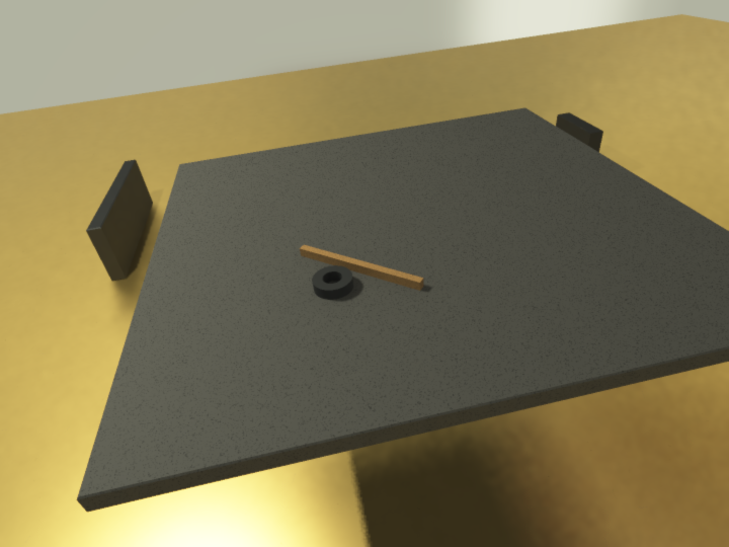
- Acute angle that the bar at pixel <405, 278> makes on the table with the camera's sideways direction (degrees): 32 degrees
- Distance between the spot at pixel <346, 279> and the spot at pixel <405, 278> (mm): 92 mm
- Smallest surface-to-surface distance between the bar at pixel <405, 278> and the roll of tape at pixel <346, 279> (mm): 17 mm
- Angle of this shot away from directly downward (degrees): 54 degrees
